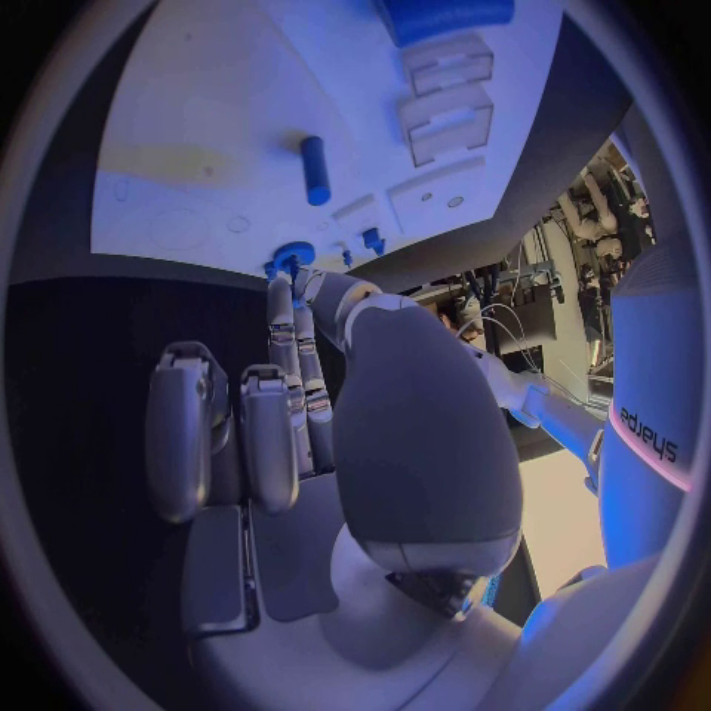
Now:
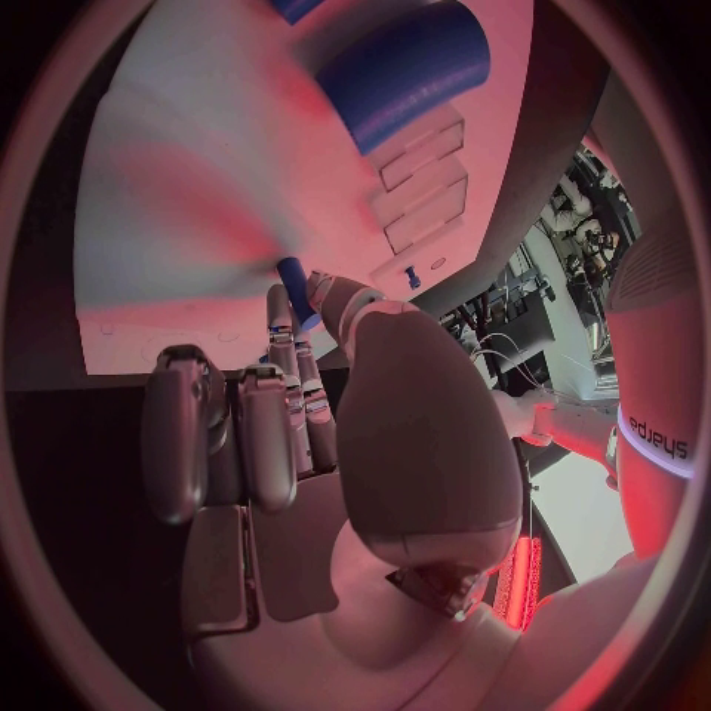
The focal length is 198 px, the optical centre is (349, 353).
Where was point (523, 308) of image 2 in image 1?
[531, 298]
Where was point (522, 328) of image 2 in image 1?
[526, 316]
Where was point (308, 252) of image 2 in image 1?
[333, 141]
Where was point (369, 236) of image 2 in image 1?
[393, 144]
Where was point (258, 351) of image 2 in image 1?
[265, 249]
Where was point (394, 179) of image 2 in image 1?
[424, 87]
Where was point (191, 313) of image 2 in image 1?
[208, 181]
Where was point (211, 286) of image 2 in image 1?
[233, 153]
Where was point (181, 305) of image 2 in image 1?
[200, 170]
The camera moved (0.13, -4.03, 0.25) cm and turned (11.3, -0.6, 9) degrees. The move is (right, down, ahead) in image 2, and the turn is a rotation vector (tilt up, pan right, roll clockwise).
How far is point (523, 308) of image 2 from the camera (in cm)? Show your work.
Same point in image 1: (531, 298)
Lens distortion: too large to triangulate
Depth by eye ≈ 109.1 cm
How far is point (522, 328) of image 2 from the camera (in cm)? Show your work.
Same point in image 1: (526, 316)
Lens distortion: too large to triangulate
Depth by eye ≈ 108.5 cm
